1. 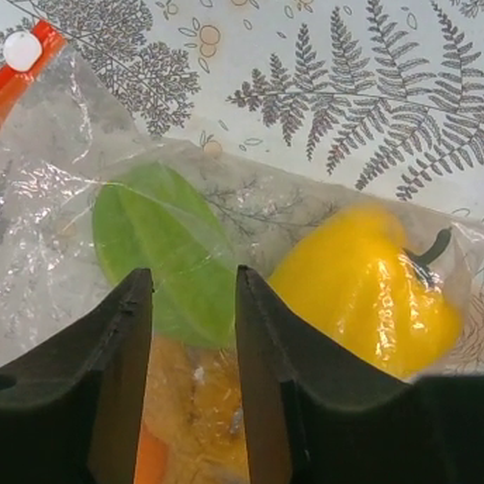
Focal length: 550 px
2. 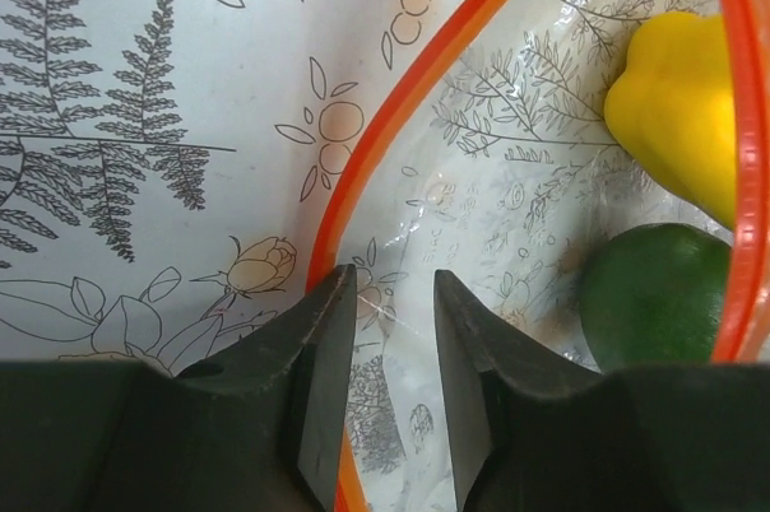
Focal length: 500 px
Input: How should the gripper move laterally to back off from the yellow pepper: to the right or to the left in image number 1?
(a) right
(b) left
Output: (b)
